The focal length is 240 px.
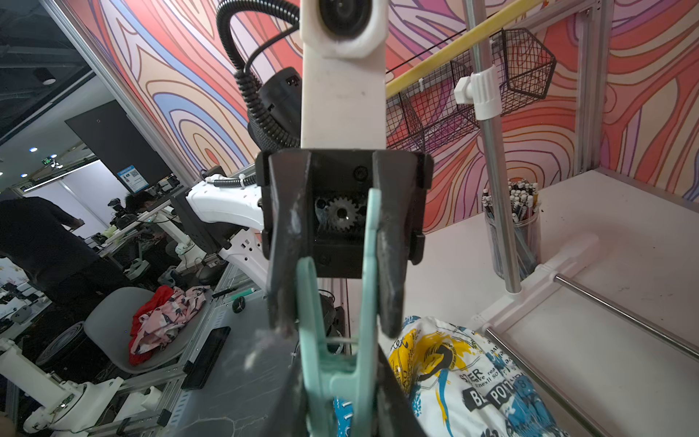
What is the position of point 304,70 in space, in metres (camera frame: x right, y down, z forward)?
(-0.016, -0.068, 0.121)

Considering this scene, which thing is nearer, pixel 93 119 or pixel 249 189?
pixel 249 189

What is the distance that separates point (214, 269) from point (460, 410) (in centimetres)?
118.4

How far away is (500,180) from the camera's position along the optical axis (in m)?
0.331

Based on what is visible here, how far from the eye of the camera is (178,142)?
2.131ft

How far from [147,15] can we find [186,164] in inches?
12.05

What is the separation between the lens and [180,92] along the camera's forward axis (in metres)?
0.593

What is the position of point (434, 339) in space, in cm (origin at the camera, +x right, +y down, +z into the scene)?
(13.7, 15.9, 34.3)

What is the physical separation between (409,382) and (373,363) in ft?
0.947

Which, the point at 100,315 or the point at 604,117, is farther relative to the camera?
the point at 100,315

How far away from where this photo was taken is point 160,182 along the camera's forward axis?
0.772 meters

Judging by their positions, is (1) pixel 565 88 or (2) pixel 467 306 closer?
(2) pixel 467 306

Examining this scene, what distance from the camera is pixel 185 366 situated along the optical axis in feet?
2.327

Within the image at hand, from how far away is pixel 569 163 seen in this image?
689 mm

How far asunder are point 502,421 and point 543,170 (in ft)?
2.282

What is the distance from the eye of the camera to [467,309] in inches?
19.72

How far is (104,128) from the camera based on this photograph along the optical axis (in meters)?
0.676

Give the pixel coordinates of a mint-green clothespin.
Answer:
(339,373)
